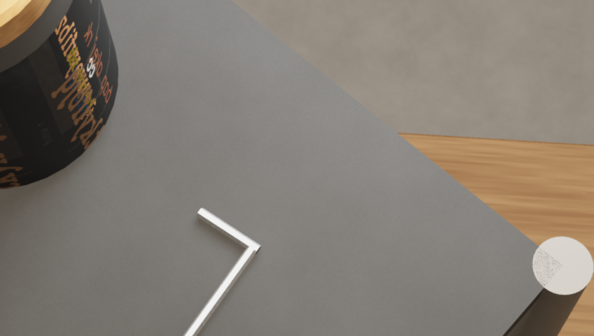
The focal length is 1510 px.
> Please tell me the depth of point column 534, row 40 as seen from the camera. (in inches) Round it. Format: JSON
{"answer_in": 80}
> Has point column 125, row 139 got more than 8 in of space between it and the camera? Format: JSON
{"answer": true}
> In this picture, how far from the camera is point column 468, row 181, in inches? Round it. Format: JSON
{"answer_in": 40}
> Work out how far point column 455, row 227 is from the camera's viewpoint. (in inches) Round it. Format: JSON
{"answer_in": 20}
> Point column 396, row 71 or point column 308, row 331: which one is farther away from the camera? Format: JSON
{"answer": "point column 396, row 71"}
> Point column 534, row 40 is how far from point column 125, row 139, in inches? Round it. Format: JSON
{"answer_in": 61}
